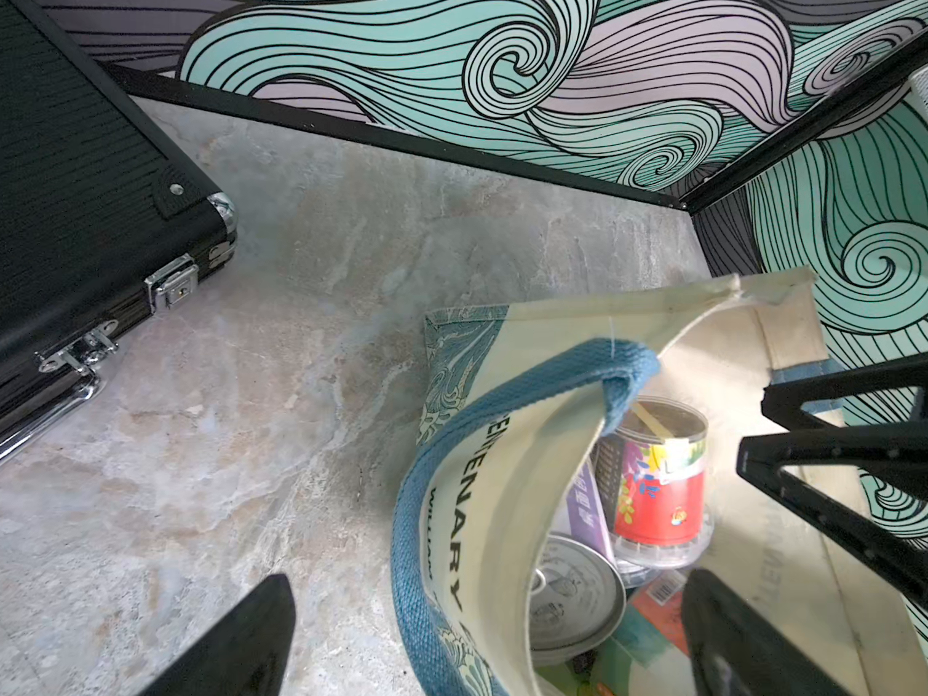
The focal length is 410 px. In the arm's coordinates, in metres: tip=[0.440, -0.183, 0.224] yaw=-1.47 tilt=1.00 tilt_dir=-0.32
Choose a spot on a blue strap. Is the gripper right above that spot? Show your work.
Blue strap: pixel (620, 364)
Spot straight below the gripper: (307, 556)
Error right in the image: about 0.048 m
Error up in the image: about 0.059 m
Image right, in the arm's axes = (cos(yaw), sin(yaw)) = (cos(-1.47), sin(-1.47)) = (0.101, -0.995)
Image up, in the arm's axes = (-sin(yaw), cos(yaw)) = (0.995, 0.101)
Move = error right * image right + error up * image up = 0.048 * (0.101, -0.995) + 0.059 * (0.995, 0.101) = (0.064, -0.042) m
New position = tip + move = (0.440, -0.183) + (0.064, -0.042) = (0.504, -0.225) m
Length of the move = sqrt(0.064^2 + (-0.042)^2) = 0.077 m
Lined up (within 0.02 m)? 0.077 >= 0.02, so no
